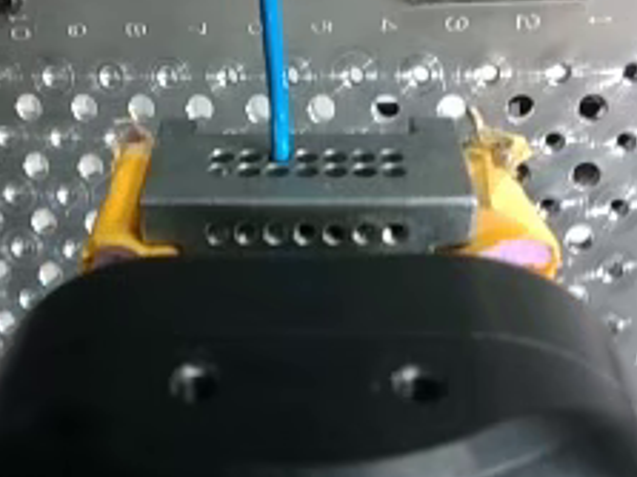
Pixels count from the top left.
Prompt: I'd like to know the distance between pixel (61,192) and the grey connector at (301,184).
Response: Straight-line distance, pixel (61,192) to the grey connector at (301,184): 19.5 centimetres.

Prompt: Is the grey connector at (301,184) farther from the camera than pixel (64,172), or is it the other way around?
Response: When the grey connector at (301,184) and pixel (64,172) are compared by camera distance, the farther is pixel (64,172).

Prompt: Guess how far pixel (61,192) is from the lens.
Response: Pixel (61,192) lies at roughly 29.7 centimetres from the camera.

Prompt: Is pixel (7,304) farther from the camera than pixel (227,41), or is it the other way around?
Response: Between pixel (7,304) and pixel (227,41), the one lying at greater depth is pixel (7,304).

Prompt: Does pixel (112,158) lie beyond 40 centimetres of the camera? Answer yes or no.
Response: No

